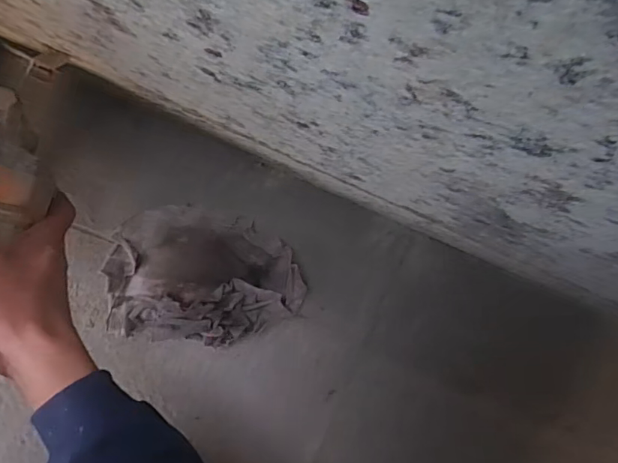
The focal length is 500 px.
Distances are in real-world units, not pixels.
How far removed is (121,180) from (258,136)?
17.0cm

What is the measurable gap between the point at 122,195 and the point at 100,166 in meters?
0.031

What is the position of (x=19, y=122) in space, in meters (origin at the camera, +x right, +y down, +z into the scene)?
(-0.206, -0.077, 0.354)

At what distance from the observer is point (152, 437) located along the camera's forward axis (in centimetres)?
31.7

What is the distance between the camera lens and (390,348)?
1.573 feet

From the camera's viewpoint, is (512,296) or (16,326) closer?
(16,326)

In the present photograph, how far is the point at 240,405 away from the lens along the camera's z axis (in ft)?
1.508

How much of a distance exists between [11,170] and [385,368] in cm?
35.3

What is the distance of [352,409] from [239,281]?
16.8cm

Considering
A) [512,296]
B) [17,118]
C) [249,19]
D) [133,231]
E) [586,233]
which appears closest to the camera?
[249,19]

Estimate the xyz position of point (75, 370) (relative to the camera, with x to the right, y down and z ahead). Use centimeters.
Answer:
(-14.8, 8.8, 31.7)

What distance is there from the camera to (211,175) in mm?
444

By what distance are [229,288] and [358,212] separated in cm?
14.1

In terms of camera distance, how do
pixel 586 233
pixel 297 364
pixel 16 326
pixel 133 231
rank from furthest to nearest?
pixel 297 364, pixel 133 231, pixel 16 326, pixel 586 233

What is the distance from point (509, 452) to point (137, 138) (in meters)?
0.489

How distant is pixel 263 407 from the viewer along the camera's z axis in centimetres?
46.4

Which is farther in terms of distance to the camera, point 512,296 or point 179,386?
point 512,296

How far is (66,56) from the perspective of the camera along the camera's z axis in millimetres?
328

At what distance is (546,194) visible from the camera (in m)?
0.194

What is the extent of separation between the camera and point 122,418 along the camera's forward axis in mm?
316

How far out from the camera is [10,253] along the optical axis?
0.319 metres

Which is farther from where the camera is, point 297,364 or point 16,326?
point 297,364

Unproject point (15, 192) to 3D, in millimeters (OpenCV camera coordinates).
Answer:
(-196, -26, 333)
